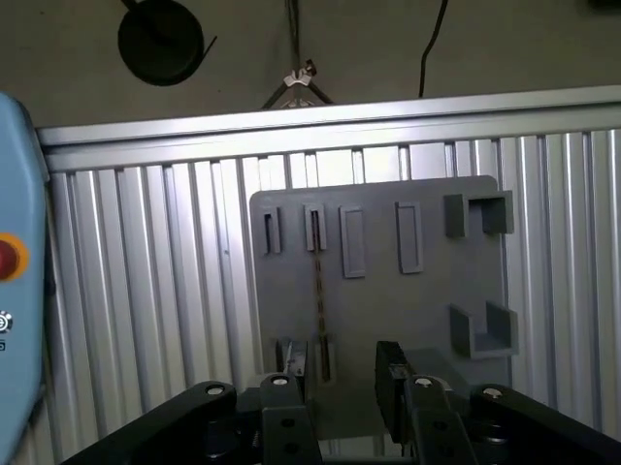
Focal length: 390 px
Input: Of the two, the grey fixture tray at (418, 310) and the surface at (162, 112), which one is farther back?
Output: the surface at (162, 112)
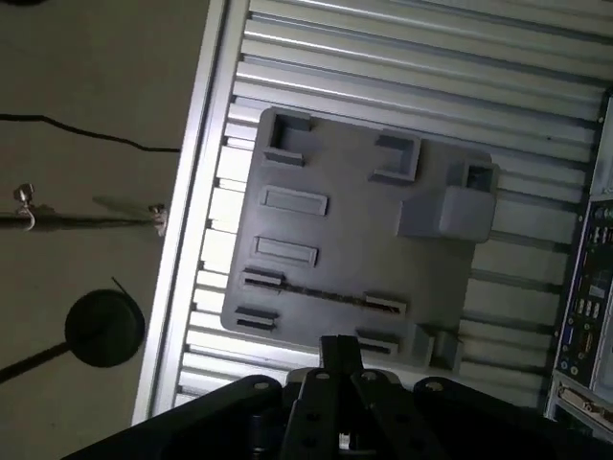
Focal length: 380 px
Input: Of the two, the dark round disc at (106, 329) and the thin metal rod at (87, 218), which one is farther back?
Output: the dark round disc
